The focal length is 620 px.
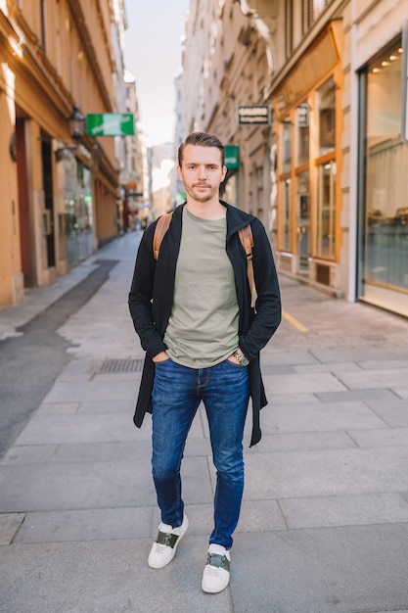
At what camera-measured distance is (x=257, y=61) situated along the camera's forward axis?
19609 mm

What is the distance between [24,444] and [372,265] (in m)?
7.57

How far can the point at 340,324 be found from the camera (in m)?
8.94

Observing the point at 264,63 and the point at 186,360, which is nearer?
the point at 186,360

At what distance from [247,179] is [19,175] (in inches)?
426

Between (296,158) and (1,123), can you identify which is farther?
(296,158)

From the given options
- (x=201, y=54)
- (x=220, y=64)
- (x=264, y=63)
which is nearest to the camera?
(x=264, y=63)

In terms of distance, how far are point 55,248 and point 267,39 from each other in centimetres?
795

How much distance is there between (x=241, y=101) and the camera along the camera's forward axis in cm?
2375

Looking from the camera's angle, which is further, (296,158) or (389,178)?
(296,158)

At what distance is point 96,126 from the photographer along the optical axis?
20344 mm

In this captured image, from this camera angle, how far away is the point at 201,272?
2.59 m

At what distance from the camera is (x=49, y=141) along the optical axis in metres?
16.5

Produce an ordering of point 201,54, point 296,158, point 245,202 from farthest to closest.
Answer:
point 201,54 > point 245,202 > point 296,158

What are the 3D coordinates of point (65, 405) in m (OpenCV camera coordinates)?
(-1.20, 0.86, 5.34)

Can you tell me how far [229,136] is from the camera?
2733 centimetres

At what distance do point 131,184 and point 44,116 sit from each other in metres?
45.0

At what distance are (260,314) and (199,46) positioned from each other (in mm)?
48182

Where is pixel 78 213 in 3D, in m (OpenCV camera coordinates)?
(-4.32, -3.19, 21.31)

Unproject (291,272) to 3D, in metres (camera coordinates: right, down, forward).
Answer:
(2.24, -0.87, 15.87)

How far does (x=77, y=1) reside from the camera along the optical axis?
65.1ft

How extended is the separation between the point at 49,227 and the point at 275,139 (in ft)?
22.1

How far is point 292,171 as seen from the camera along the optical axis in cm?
1571
